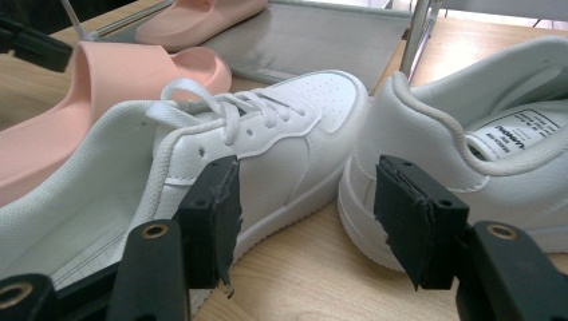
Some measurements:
(1) What's the camera depth reading for the sneakers at (268, 146)?
Solution: 14.8 centimeters
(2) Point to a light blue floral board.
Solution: There isn't a light blue floral board in this view.
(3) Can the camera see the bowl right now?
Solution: no
